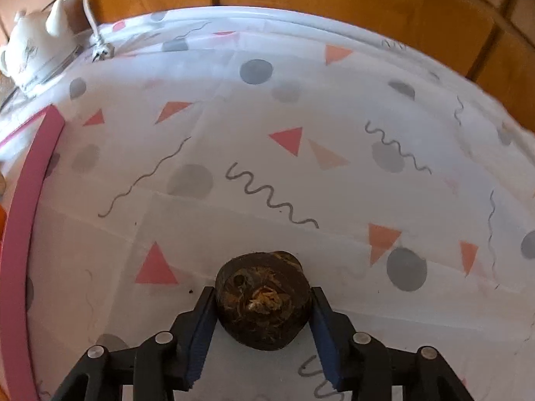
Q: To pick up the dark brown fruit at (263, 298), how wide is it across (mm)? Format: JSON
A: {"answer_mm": 43}
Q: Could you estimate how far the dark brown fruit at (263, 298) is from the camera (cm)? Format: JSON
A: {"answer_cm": 9.6}
